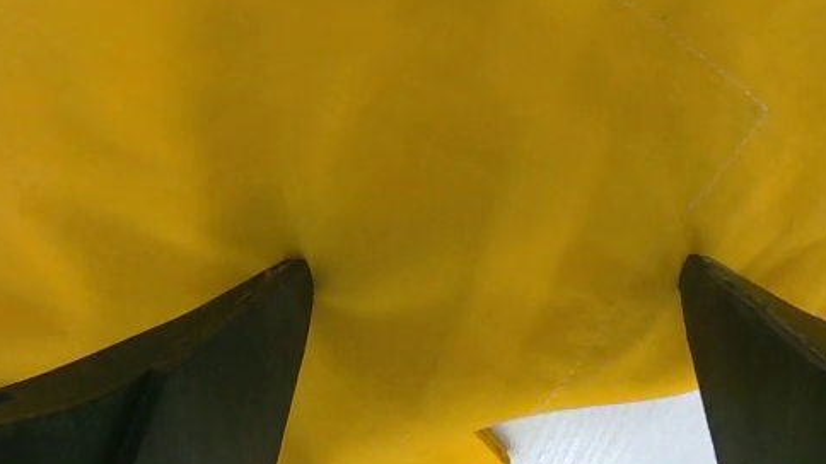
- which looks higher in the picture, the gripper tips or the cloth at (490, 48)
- The cloth at (490, 48).
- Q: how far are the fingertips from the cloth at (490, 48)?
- 2.0 inches.
